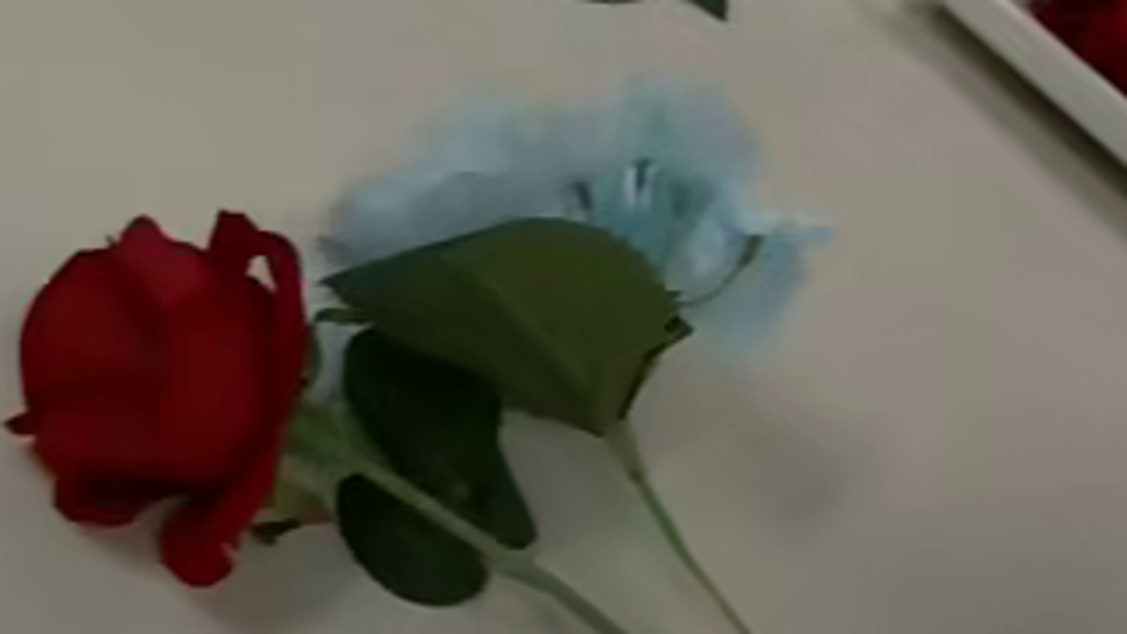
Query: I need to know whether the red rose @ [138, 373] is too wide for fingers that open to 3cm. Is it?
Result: Yes
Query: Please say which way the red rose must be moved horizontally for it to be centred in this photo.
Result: Right
